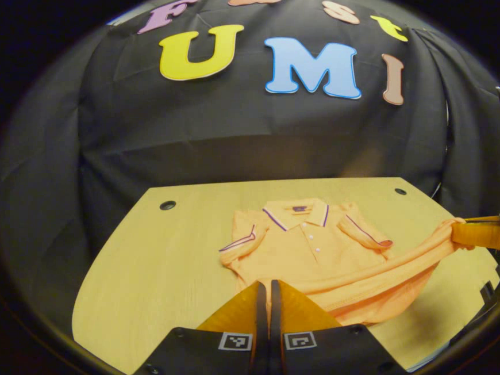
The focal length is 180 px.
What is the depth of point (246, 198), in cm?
58.3
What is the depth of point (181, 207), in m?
0.529
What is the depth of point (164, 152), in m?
0.623
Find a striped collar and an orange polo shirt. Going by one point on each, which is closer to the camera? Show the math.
Striped collar: at (283, 211), depth ≈ 49.1 cm
Orange polo shirt: at (306, 243), depth ≈ 39.3 cm
Depths: 39.3 < 49.1
Closer to the camera: orange polo shirt
